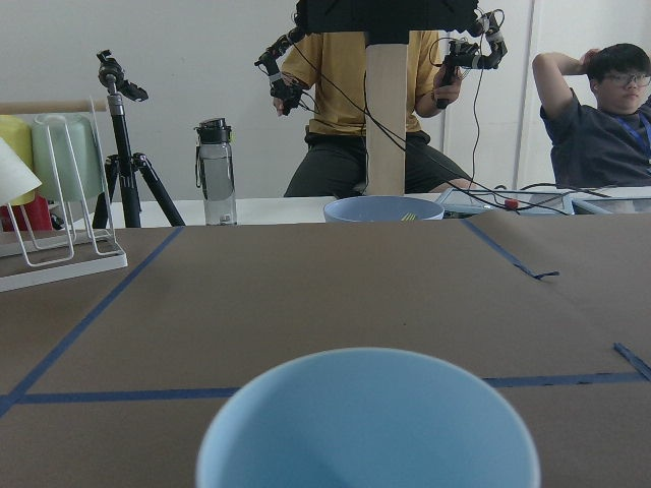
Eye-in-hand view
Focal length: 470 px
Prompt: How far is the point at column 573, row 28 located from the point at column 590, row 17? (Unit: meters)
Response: 0.100

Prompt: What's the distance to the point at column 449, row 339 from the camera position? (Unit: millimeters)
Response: 349

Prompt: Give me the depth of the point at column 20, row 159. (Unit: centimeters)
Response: 49.5

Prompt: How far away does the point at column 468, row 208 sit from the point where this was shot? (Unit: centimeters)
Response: 104.7

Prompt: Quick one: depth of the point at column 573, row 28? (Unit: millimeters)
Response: 2396

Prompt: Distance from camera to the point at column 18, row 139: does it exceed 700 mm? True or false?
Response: false

